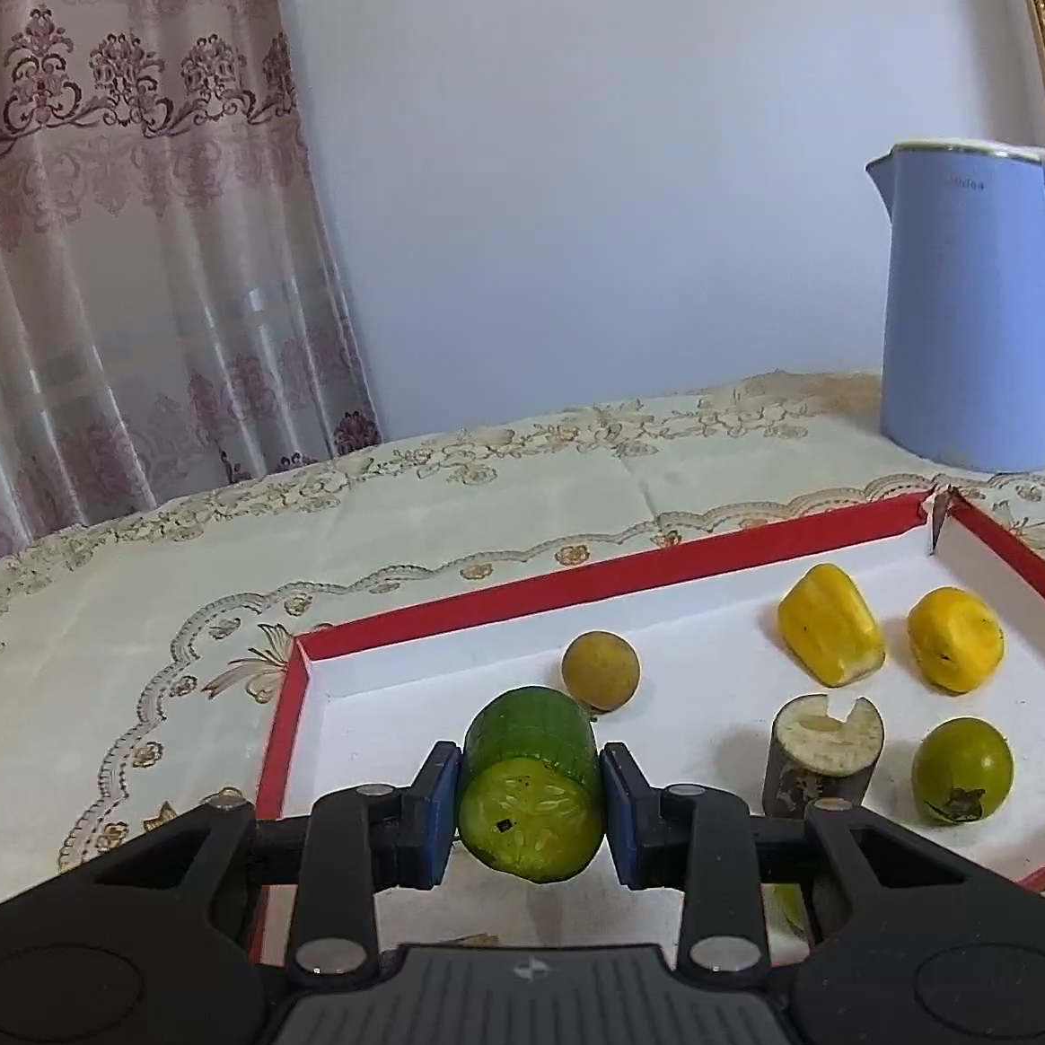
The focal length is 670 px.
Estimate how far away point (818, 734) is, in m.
0.181
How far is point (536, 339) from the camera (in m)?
1.115
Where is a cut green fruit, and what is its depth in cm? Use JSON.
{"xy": [532, 824], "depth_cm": 12.3}
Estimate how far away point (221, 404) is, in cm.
100.7
